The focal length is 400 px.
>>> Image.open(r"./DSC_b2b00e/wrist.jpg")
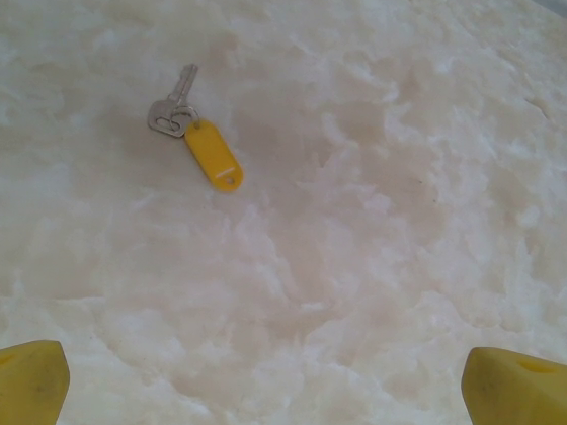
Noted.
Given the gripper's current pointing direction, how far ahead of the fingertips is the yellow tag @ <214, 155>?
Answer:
166 millimeters.
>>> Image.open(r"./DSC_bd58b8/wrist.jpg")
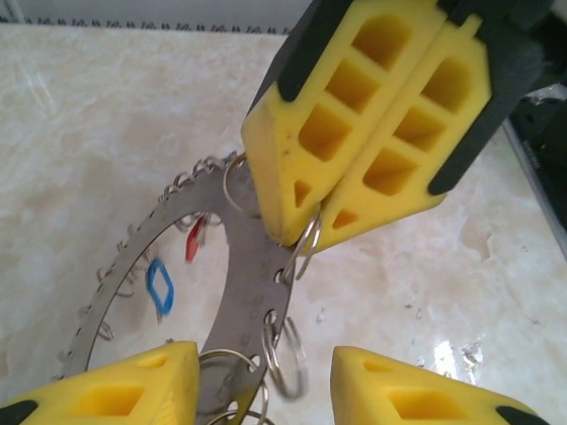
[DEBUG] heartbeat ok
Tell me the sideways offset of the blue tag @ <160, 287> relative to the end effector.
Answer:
85 millimeters left.
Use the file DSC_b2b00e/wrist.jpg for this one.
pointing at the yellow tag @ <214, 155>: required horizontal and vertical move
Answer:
32 millimeters left, 0 millimeters up.
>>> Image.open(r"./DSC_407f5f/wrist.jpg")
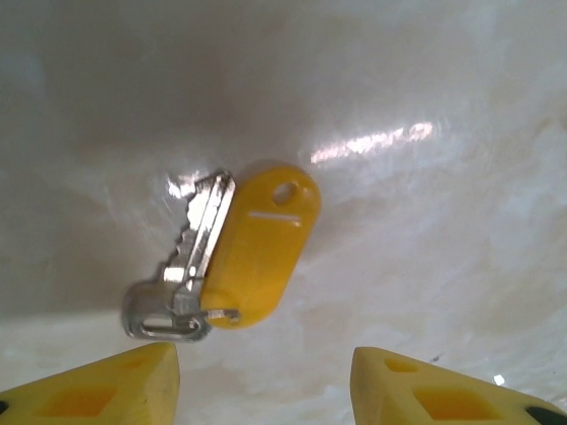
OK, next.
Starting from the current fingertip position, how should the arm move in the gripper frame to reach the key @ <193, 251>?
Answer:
17 millimeters left, 23 millimeters up, 13 millimeters forward.
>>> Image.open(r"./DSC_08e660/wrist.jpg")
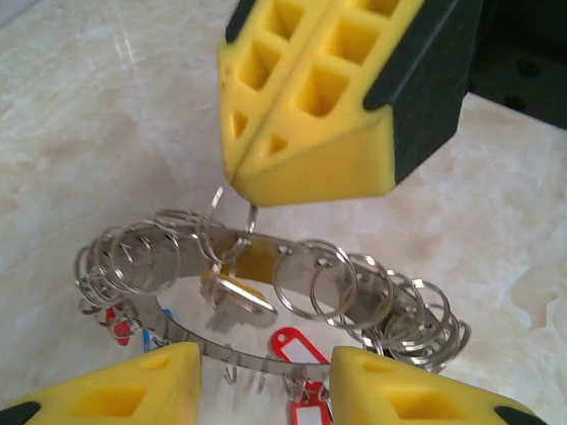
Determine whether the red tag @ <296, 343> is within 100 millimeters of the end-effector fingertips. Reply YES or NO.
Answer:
NO.
